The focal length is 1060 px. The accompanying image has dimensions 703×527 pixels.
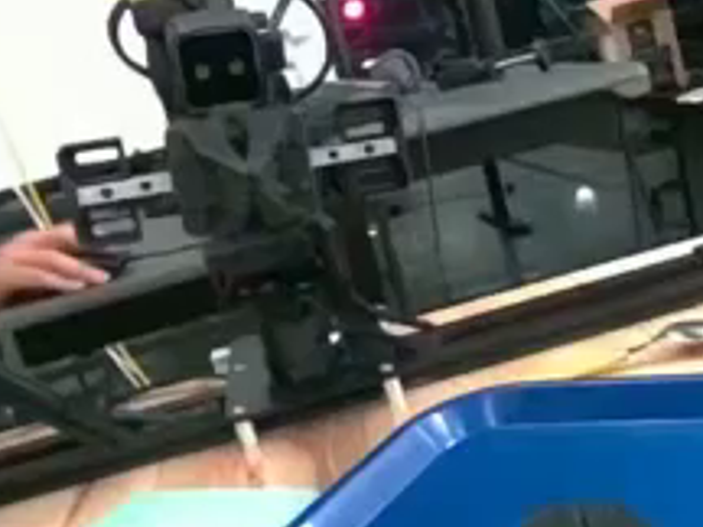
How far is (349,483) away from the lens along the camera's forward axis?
0.563 metres

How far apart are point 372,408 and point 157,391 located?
0.747ft

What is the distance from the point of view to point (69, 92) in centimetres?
328.1

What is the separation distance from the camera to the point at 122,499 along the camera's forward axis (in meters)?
0.694

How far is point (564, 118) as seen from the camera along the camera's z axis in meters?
1.151

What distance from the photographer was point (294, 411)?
74.1cm

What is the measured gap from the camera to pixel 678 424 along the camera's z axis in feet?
1.850

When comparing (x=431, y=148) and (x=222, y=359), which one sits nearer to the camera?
(x=222, y=359)

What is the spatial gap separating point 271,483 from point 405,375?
0.484 ft

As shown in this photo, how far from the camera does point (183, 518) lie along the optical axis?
2.037ft

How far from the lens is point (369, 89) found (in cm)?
60.2

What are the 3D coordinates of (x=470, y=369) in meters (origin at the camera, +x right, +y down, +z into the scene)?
(0.088, 0.077, 0.759)

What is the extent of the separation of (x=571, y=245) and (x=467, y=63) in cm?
233.2

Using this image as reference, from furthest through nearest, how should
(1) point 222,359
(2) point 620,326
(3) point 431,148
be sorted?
(3) point 431,148, (1) point 222,359, (2) point 620,326

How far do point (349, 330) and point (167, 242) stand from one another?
0.389m

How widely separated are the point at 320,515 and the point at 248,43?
25.9 cm

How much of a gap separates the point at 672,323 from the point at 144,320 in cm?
56.3

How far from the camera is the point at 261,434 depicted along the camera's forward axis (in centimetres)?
74.5

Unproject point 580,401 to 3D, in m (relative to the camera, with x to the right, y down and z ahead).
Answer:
(0.137, 0.082, 0.613)

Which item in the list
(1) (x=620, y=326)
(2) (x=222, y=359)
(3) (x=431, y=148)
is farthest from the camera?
(3) (x=431, y=148)

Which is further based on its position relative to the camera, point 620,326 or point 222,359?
point 222,359

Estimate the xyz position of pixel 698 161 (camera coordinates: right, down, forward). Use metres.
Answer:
(0.917, -0.272, 2.728)
